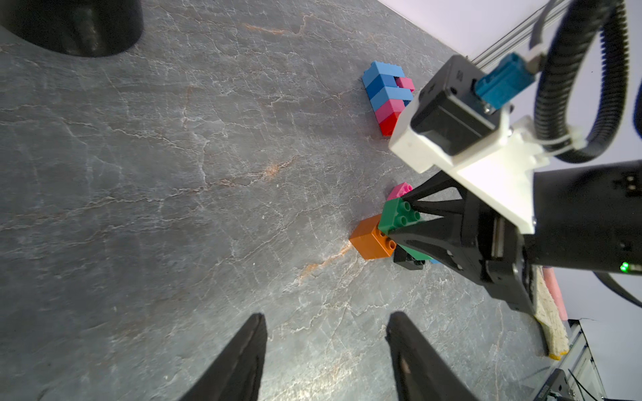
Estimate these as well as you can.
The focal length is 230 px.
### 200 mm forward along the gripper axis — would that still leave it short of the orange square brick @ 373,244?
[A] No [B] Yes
[A] No

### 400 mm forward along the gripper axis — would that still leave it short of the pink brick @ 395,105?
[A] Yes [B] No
[B] No

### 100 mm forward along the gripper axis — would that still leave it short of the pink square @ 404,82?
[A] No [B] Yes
[B] Yes

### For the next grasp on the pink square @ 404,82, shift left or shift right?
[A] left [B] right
[B] right

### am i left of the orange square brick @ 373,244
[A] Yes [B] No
[A] Yes

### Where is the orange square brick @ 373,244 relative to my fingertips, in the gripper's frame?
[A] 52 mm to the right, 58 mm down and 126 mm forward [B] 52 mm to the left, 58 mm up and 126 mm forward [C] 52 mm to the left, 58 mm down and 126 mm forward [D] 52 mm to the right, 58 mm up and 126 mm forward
[A] 52 mm to the right, 58 mm down and 126 mm forward

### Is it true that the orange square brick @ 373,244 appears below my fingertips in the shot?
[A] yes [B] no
[B] no

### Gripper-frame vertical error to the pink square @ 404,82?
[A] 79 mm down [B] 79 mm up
[B] 79 mm up

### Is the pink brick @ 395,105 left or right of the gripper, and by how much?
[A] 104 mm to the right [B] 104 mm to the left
[A] 104 mm to the right

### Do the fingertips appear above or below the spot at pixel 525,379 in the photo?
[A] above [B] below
[A] above

